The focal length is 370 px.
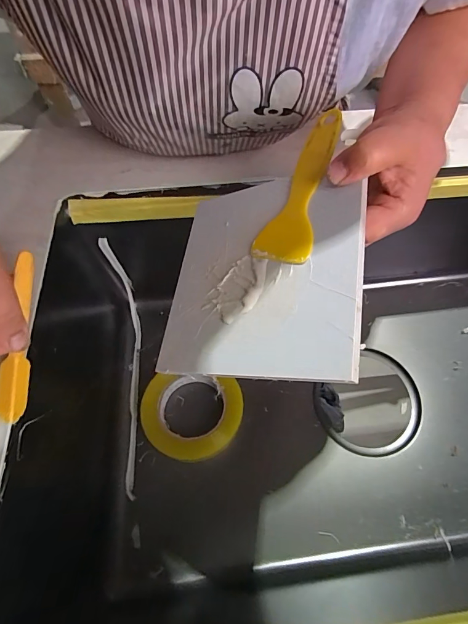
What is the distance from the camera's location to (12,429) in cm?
28.5

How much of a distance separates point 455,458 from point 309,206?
39.7 centimetres

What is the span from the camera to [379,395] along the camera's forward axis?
42.57 inches

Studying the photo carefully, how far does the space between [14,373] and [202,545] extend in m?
0.28

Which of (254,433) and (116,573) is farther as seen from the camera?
(254,433)

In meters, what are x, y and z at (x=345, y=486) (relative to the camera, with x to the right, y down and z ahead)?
(0.135, 0.209, 0.446)

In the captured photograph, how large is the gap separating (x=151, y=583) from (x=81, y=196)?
0.41 m

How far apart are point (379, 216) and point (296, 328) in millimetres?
100

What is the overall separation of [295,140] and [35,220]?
0.28 meters

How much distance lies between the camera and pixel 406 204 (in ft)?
0.79

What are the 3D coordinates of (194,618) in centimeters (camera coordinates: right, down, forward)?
(-3.7, 30.3, 38.9)

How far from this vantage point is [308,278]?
0.23 meters

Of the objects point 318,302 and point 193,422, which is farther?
point 193,422

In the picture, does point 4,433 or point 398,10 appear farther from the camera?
point 4,433

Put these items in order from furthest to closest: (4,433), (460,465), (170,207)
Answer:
(460,465) > (170,207) > (4,433)

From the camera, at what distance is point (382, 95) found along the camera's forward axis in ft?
0.95

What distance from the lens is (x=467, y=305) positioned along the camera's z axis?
533 mm

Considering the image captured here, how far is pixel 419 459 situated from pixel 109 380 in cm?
40.1

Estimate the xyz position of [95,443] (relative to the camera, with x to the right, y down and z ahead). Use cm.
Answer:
(-16.0, 15.1, 45.2)

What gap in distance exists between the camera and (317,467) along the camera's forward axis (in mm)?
454

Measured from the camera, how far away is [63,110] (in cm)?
156.4

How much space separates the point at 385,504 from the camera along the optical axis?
43.3 cm

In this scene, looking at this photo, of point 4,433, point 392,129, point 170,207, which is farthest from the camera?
point 170,207
